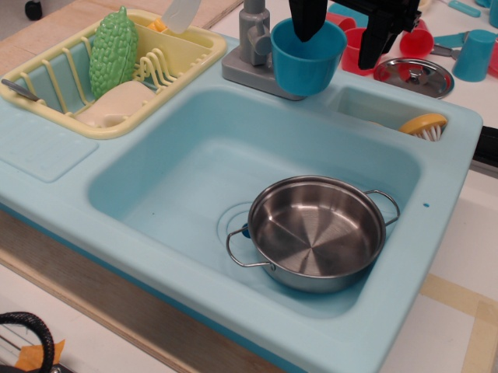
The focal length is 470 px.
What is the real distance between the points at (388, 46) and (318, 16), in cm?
5.8
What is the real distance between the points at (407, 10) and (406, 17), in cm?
0.4
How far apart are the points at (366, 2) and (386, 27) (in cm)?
2.3
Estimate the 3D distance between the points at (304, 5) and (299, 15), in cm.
0.9
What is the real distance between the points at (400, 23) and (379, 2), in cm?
1.9
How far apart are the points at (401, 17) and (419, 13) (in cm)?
1.1
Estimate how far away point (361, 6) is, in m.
0.310
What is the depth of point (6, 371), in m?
0.259
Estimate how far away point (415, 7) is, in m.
0.290
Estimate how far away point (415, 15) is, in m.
0.293
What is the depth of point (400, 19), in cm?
29.8
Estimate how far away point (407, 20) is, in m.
0.295
